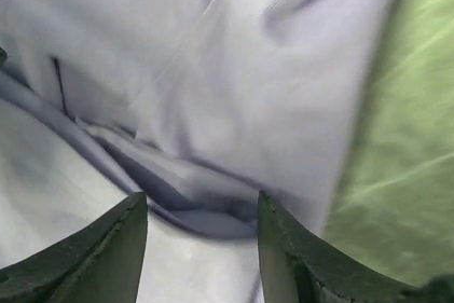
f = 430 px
Question: How far is the cloth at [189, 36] from the end effector fingertips? No need to be exact. Reply in plain English.
Answer: Close to 6 cm.

